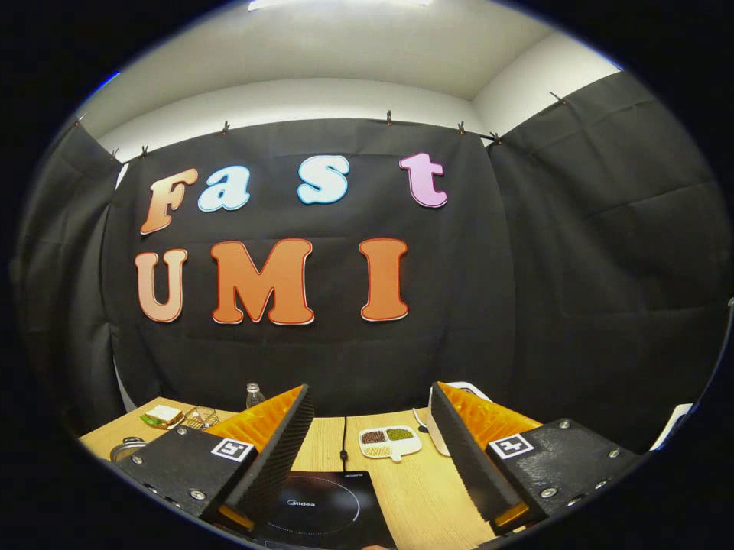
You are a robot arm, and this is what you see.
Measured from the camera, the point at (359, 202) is 0.873 m away.
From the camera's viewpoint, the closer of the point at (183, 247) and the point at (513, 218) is the point at (183, 247).
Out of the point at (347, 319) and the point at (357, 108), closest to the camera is the point at (347, 319).
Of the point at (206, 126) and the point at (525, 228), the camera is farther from the point at (206, 126).
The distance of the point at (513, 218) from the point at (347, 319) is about 0.851 m.
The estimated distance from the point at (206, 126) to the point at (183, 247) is 1.132 m.
